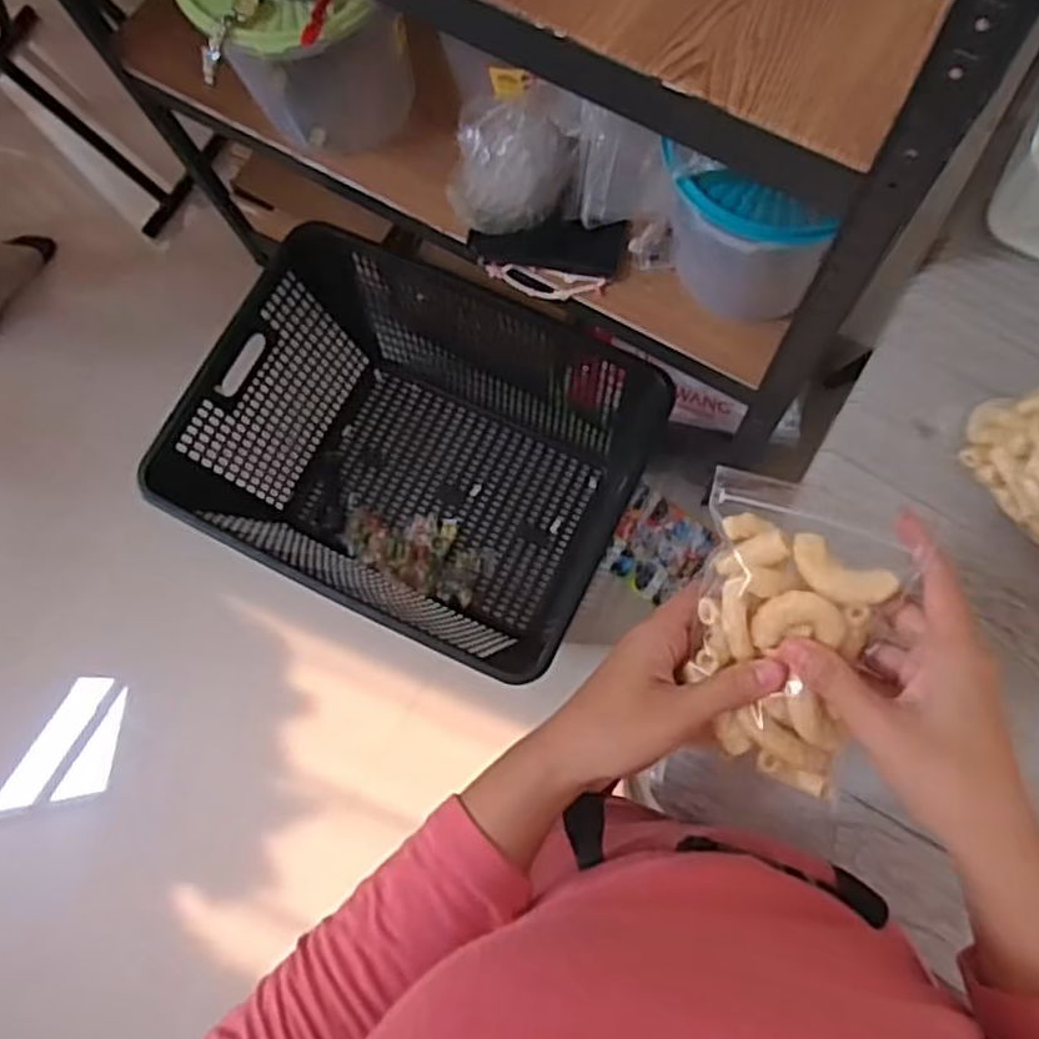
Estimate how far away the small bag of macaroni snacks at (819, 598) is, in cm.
39.2
